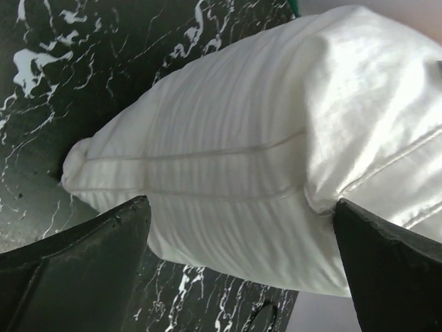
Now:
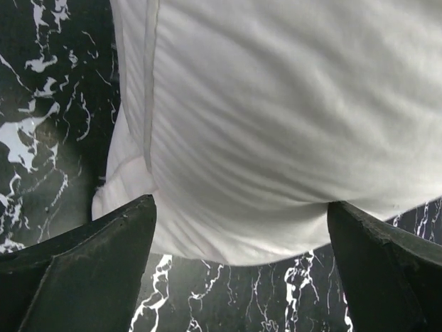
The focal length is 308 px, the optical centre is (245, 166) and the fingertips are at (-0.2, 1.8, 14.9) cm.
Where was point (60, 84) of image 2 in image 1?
[80, 39]
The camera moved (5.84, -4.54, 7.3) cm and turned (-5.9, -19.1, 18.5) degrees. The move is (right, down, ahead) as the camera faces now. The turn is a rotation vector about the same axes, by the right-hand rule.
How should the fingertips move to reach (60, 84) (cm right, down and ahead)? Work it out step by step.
Same point in image 1: (80, 39)
Lens distortion: small
Without the rotation = (80, 39) rotated by (5.9, 19.1, -18.5) degrees = (158, 59)
Parallax in x = 158 - 60 = 98 px
Pixels from centre = 158 - 245 = -87 px
Depth = (focal length * move right - pixels from centre * move ahead) / parallax = (308 * 5.84 - (-87) * 7.3) / 98 = (1798.72 - (-635.1)) / 98 = 2433.82 / 98 = 24.8 cm
Right of the camera ~ -15.0 cm
Down from the camera ~ -6.7 cm
Offset = (right, down, depth) - fingertips = (-15.0, -6.7, 24.8) - (-0.2, 1.8, 14.9) = (-14.8, -8.5, 9.9) cm
Between the fingers? no
